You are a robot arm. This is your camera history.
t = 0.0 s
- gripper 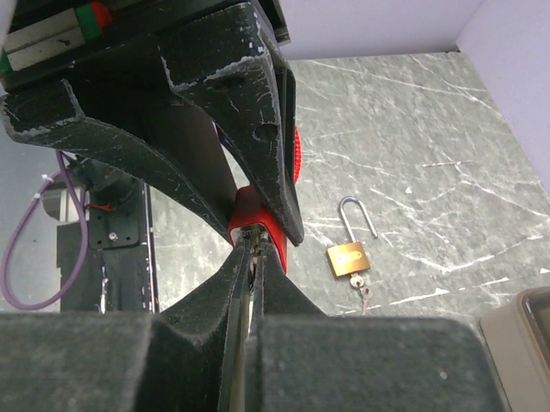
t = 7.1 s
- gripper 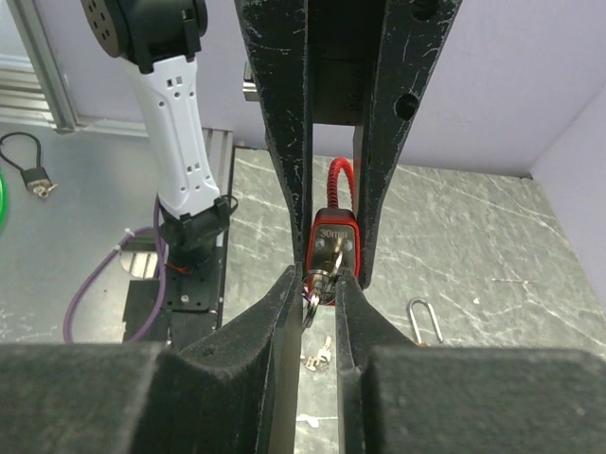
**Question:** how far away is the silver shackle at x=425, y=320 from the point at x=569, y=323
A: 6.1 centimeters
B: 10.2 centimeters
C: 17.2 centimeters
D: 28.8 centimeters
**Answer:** D

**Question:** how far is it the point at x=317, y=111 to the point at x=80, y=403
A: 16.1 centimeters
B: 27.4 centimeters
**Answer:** A

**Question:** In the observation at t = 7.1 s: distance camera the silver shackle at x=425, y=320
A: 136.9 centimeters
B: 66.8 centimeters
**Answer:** B

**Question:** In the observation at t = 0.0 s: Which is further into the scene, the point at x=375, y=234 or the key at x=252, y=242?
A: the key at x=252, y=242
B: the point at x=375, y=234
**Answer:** B

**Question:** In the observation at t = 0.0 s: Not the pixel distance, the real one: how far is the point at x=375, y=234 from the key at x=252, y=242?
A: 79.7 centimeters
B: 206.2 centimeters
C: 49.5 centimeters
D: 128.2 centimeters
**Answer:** C

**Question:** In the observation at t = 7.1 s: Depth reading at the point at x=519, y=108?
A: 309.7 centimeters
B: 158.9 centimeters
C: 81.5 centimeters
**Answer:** C

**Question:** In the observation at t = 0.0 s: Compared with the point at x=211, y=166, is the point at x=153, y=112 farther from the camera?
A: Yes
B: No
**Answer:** B

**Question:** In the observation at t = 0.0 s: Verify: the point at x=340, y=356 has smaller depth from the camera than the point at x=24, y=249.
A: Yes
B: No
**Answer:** A

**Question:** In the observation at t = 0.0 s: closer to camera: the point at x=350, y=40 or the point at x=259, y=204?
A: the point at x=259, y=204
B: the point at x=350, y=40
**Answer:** A

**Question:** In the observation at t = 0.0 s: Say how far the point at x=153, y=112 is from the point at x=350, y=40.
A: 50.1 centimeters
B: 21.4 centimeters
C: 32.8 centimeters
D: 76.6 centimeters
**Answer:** D

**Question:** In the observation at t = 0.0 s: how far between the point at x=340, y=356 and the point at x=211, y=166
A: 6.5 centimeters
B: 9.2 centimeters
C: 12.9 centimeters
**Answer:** C

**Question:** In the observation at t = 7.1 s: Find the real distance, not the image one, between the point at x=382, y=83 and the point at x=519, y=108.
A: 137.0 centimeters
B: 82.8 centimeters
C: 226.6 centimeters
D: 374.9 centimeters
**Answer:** B

